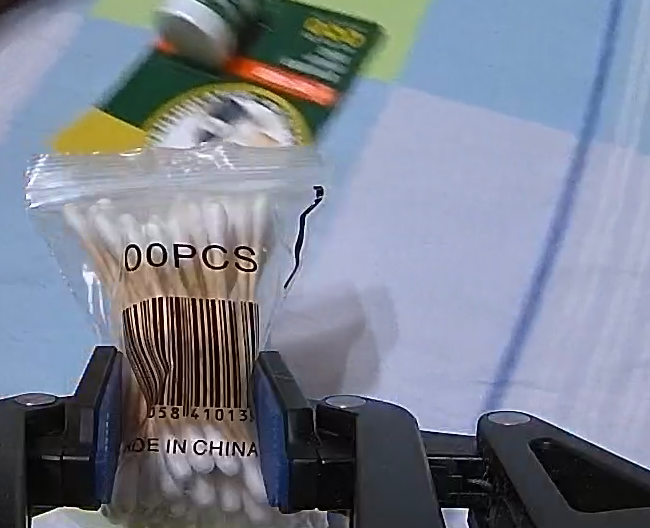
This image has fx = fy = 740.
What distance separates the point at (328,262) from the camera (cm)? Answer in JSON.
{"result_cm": 25.3}
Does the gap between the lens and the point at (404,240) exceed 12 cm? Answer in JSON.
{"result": true}
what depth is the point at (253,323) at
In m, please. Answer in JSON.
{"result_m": 0.134}
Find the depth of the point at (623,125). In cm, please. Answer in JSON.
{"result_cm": 25.7}
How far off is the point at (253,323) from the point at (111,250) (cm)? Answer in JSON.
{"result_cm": 3.1}
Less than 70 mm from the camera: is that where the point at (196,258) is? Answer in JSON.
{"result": false}
